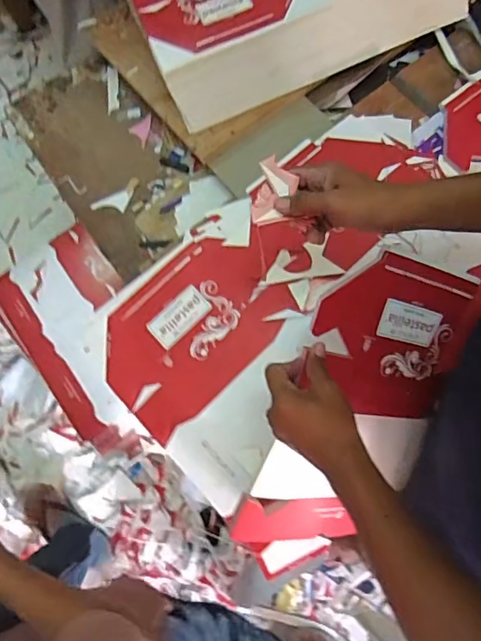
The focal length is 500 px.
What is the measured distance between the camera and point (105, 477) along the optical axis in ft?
4.849

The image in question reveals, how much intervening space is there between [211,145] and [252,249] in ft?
0.705

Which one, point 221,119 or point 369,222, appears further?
point 221,119

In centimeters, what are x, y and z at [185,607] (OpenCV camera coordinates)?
(-7.1, 41.7, 79.1)

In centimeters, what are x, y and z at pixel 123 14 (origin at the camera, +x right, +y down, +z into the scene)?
(-22.1, -60.1, 97.7)

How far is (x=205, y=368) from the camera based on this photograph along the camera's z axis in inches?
28.35

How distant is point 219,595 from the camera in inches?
51.99

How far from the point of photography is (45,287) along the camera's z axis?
1.444m

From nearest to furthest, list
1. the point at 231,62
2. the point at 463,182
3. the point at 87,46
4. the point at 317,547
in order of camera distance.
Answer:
the point at 463,182, the point at 317,547, the point at 231,62, the point at 87,46

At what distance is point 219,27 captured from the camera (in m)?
0.799

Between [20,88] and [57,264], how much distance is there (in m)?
0.955

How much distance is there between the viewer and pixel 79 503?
4.768ft

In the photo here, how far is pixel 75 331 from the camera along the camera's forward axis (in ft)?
4.578

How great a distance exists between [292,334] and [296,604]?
3.039 ft

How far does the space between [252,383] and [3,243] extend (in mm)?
1394

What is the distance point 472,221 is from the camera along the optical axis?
1.559 feet

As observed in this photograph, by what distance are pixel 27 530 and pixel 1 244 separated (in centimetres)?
90.8

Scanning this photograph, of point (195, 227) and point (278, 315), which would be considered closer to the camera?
point (278, 315)

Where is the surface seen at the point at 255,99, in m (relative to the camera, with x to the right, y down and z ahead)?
(0.030, -0.384, 0.839)

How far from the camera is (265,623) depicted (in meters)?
1.297

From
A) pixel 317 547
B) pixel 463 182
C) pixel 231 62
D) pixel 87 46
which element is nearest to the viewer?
pixel 463 182

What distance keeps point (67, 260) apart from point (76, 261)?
30mm

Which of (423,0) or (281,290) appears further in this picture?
(423,0)
